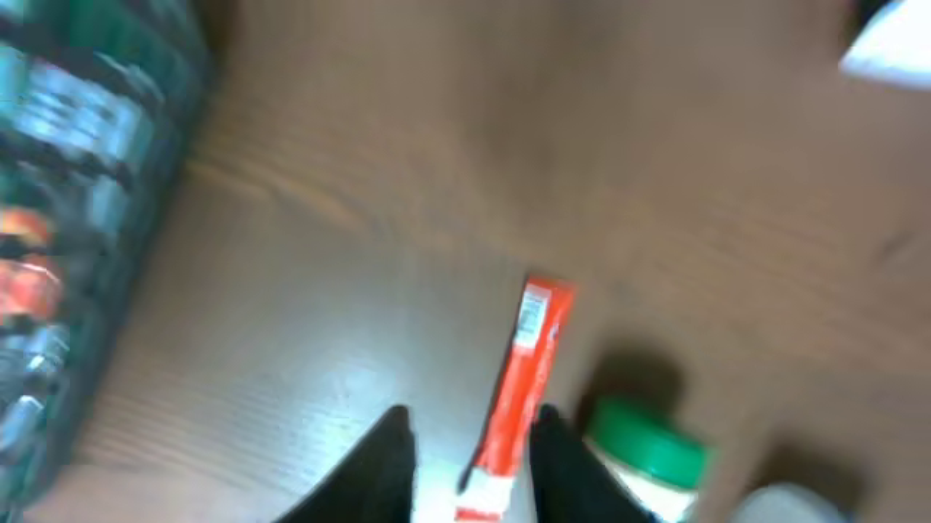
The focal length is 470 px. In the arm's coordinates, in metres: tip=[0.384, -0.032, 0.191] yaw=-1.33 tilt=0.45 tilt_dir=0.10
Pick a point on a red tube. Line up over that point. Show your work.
Red tube: at (517, 381)
Going straight down, the gripper lands at: (446, 310)
Gap right in the picture ≈ 0.044 m
Gap up in the picture ≈ -0.043 m
Picture right, in the arm's axes = (cos(yaw), sin(yaw)) = (cos(-1.33), sin(-1.33)) = (0.238, -0.971)
Picture up, in the arm's axes = (-sin(yaw), cos(yaw)) = (0.971, 0.238)
Move = gap right * picture right + gap up * picture up = 0.044 * (0.238, -0.971) + (-0.043) * (0.971, 0.238) = (-0.031, -0.053) m
Goal = tip + move = (0.384, -0.032) + (-0.031, -0.053) = (0.353, -0.085) m
Distance to move = sqrt((-0.031)^2 + (-0.053)^2) = 0.061 m
Lined up before moving (within 0.02 m)? 0.061 >= 0.02, so no
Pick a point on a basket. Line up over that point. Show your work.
Basket: at (73, 218)
Going straight down, the gripper lands at: (446, 310)
Gap right in the picture ≈ -0.187 m
Gap up in the picture ≈ 0.052 m
Picture right, in the arm's axes = (cos(yaw), sin(yaw)) = (cos(-1.33), sin(-1.33)) = (0.238, -0.971)
Picture up, in the arm's axes = (-sin(yaw), cos(yaw)) = (0.971, 0.238)
Move = gap right * picture right + gap up * picture up = -0.187 * (0.238, -0.971) + 0.052 * (0.971, 0.238) = (0.006, 0.194) m
Goal = tip + move = (0.384, -0.032) + (0.006, 0.194) = (0.390, 0.162) m
Distance to move = sqrt(0.006^2 + 0.194^2) = 0.194 m
Lined up before moving (within 0.02 m)? 0.194 >= 0.02, so no
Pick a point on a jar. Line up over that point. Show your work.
Jar: at (648, 449)
Going straight down, the gripper lands at: (446, 310)
Gap right in the picture ≈ 0.104 m
Gap up in the picture ≈ -0.065 m
Picture right, in the arm's axes = (cos(yaw), sin(yaw)) = (cos(-1.33), sin(-1.33)) = (0.238, -0.971)
Picture up, in the arm's axes = (-sin(yaw), cos(yaw)) = (0.971, 0.238)
Move = gap right * picture right + gap up * picture up = 0.104 * (0.238, -0.971) + (-0.065) * (0.971, 0.238) = (-0.038, -0.116) m
Goal = tip + move = (0.384, -0.032) + (-0.038, -0.116) = (0.346, -0.148) m
Distance to move = sqrt((-0.038)^2 + (-0.116)^2) = 0.122 m
Lined up before moving (within 0.02 m)? 0.122 >= 0.02, so no
